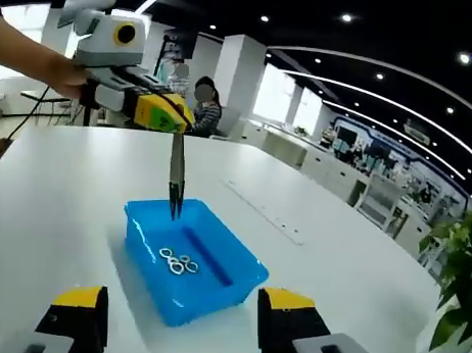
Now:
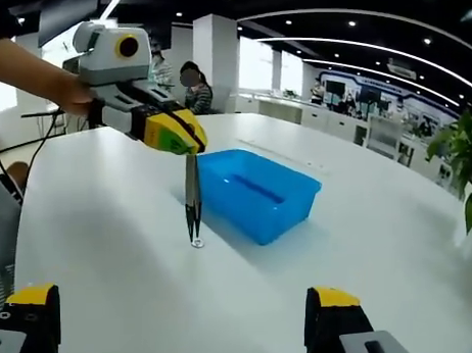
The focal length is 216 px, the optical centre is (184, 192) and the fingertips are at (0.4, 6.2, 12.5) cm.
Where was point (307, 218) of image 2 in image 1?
[240, 304]
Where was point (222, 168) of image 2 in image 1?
[165, 222]
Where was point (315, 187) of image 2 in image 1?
[261, 275]
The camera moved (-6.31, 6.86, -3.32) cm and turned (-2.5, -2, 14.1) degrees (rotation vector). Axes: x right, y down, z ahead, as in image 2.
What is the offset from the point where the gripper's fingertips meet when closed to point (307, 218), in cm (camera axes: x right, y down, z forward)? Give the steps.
In image 1: (240, 304)
Lens distortion: too large to triangulate
Depth ≈ 26.9 cm
Right of the camera ≈ 17.3 cm
Down from the camera ≈ 3.7 cm
From the fingertips = (right, down, depth) - fingertips = (17.3, 3.7, 26.9) - (0.4, 6.2, 12.5) = (16.9, -2.5, 14.4) cm
Would closing now pinch that exact spot? no
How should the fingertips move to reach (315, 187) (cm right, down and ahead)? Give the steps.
In image 1: (261, 275)
Lens distortion: too large to triangulate
Depth ≈ 24.6 cm
Right of the camera ≈ 17.1 cm
Down from the camera ≈ -0.7 cm
From the fingertips = (right, down, depth) - fingertips = (17.1, -0.7, 24.6) - (0.4, 6.2, 12.5) = (16.7, -6.9, 12.1) cm
Would closing now pinch that exact spot? no
